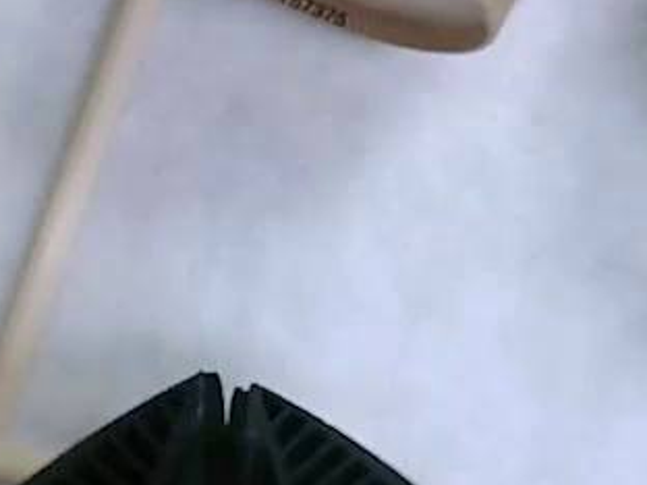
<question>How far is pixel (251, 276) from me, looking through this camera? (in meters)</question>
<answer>Approx. 0.139 meters</answer>
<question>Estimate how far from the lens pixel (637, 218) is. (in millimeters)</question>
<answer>Approx. 142 millimeters</answer>
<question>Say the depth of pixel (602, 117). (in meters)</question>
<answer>Approx. 0.144 meters</answer>
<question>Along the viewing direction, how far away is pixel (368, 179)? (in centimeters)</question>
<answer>Approx. 14.3 centimeters</answer>
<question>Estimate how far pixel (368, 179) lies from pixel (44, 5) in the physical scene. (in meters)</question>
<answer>Approx. 0.057 meters</answer>
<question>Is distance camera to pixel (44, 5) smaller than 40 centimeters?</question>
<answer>Yes</answer>
